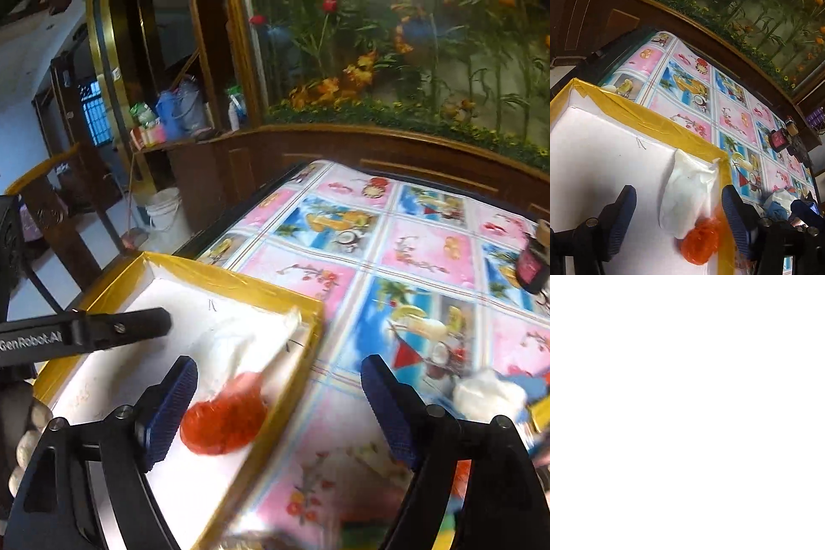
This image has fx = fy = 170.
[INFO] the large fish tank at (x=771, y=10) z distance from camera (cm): 88
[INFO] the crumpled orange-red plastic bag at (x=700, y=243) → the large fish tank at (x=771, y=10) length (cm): 140
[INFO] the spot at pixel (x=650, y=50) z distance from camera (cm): 35
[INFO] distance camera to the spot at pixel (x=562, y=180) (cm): 13
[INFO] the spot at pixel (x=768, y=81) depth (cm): 122
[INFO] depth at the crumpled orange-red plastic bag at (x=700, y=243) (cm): 15
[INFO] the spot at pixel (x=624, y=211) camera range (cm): 9
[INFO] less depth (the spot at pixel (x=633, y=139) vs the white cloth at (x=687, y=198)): white cloth at (x=687, y=198)
